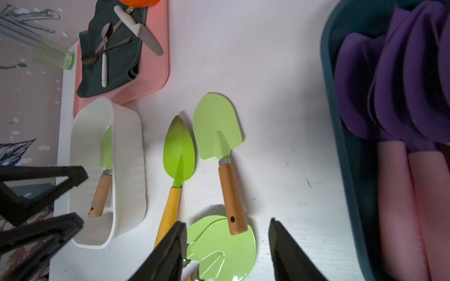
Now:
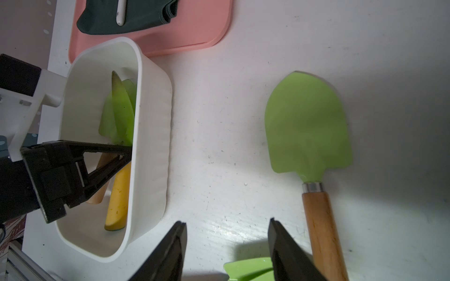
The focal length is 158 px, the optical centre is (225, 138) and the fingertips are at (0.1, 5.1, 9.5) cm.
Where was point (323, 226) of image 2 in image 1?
[225, 184]
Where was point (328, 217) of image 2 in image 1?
[228, 178]
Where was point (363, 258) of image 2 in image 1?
[261, 201]
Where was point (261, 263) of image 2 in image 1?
[205, 222]
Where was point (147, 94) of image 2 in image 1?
[119, 128]
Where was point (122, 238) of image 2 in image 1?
[111, 228]
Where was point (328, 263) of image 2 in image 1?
[228, 205]
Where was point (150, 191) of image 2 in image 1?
[129, 193]
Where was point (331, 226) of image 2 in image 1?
[230, 182]
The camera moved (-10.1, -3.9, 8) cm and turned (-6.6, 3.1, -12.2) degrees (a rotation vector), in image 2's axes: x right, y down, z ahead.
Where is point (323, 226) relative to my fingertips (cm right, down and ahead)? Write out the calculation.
In image 1: (225, 184)
Lens distortion: small
Without the rotation = (225, 184) rotated by (6.6, -3.1, 12.2) degrees = (209, 163)
Shift in x = 209 - 323 = -114 px
Pixels from centre = 209 - 225 = -16 px
Depth = (focal length · move right - pixels from centre · move ahead) / shift = (158 · (-10.1) - (-16) · 8) / (-114) = (-1595.8 - (-128)) / (-114) = -1467.8 / (-114) = 12.9 cm
Right of the camera ≈ 8.0 cm
Down from the camera ≈ 6.7 cm
From the fingertips = (right, down, depth) - fingertips = (8.0, 6.7, 12.9) - (0.1, 5.1, 9.5) = (7.9, 1.6, 3.4) cm
Between the fingers? no
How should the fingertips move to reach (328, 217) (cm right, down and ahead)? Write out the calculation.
In image 1: (228, 178)
Lens distortion: small
Without the rotation = (228, 178) rotated by (6.6, -3.1, 12.2) degrees = (213, 158)
Shift in x = 213 - 328 = -115 px
Pixels from centre = 213 - 225 = -12 px
Depth = (focal length · move right - pixels from centre · move ahead) / shift = (158 · (-10.1) - (-12) · 8) / (-115) = (-1595.8 - (-96)) / (-115) = -1499.8 / (-115) = 13.0 cm
Right of the camera ≈ 8.5 cm
Down from the camera ≈ 6.1 cm
From the fingertips = (right, down, depth) - fingertips = (8.5, 6.1, 13.0) - (0.1, 5.1, 9.5) = (8.4, 1.0, 3.5) cm
Between the fingers? no
